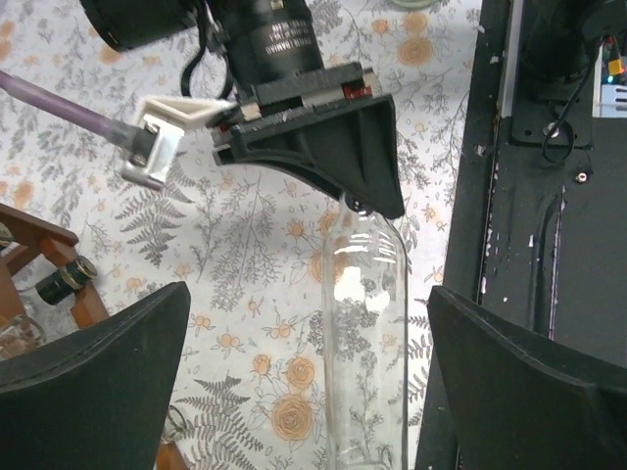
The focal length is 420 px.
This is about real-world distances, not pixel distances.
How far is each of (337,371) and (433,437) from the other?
9.9cm

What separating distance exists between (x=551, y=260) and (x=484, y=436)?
32.6cm

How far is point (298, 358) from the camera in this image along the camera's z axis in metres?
0.401

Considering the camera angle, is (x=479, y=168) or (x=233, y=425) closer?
(x=233, y=425)

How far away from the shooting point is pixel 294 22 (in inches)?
9.43

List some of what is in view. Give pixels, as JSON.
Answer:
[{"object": "bottle", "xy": [367, 343]}]

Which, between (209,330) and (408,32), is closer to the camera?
(209,330)

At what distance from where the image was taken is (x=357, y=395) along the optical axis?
37.8 cm

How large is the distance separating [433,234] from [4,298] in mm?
375

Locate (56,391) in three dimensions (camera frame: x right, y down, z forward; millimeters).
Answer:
(-44, 27, 71)

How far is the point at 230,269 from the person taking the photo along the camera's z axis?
0.443 meters

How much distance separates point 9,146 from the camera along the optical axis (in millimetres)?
568

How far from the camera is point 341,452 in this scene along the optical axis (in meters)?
0.369

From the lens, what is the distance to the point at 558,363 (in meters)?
0.079

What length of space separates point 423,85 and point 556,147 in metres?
0.150

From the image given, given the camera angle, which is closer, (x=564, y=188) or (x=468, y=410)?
(x=468, y=410)

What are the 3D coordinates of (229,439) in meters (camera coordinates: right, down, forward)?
(-0.079, 0.192, 0.393)

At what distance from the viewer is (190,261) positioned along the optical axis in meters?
0.457
